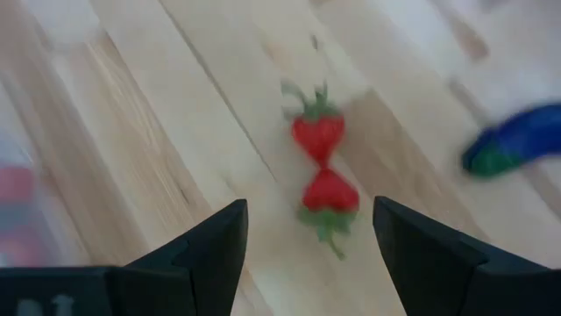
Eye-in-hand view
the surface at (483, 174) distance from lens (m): 0.167
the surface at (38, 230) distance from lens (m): 0.177
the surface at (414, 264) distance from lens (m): 0.078
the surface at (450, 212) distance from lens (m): 0.177
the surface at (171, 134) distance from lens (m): 0.190
